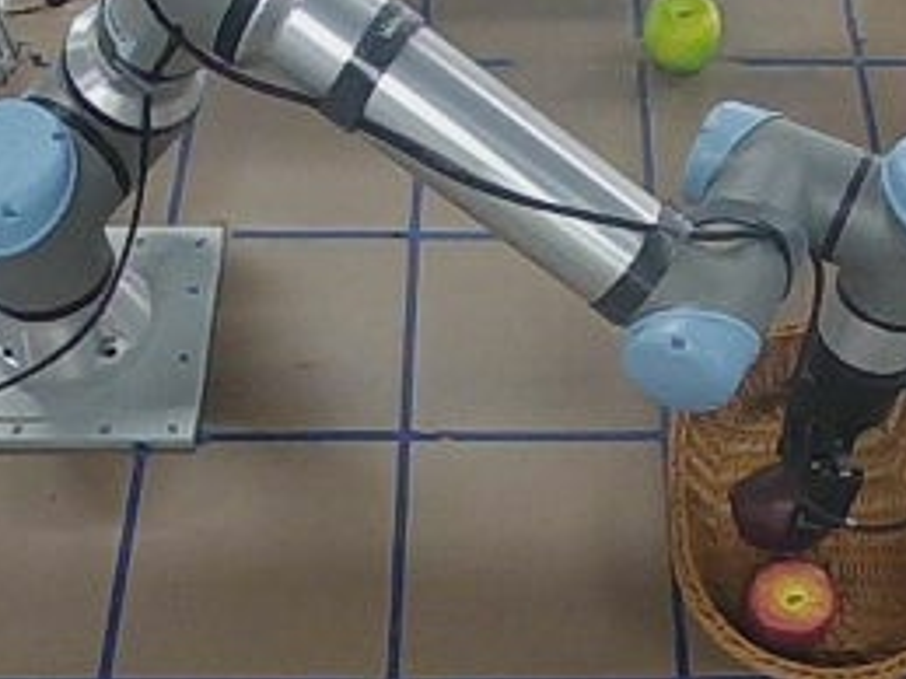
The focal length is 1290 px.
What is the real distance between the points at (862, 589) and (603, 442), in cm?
26.5
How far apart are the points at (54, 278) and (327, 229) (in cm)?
30.2
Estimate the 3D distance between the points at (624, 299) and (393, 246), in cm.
56.2
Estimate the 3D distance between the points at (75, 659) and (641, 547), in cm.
48.6
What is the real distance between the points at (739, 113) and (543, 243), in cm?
17.8
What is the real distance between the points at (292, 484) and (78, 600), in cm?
20.6
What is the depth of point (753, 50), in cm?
142.8
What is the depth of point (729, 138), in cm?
83.3
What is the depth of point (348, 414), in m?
1.189
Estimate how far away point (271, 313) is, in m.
1.252
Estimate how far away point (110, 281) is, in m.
1.130
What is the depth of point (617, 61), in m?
1.417
